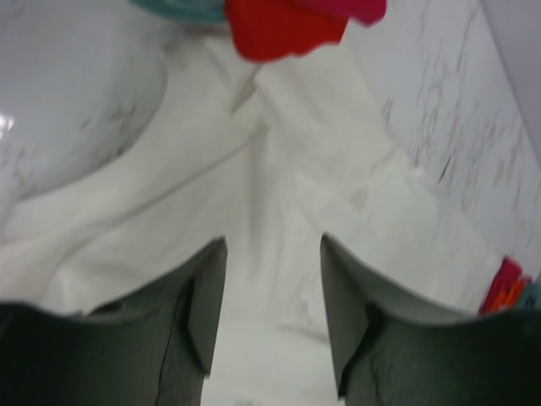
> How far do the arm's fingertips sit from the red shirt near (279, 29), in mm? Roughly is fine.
117 mm.
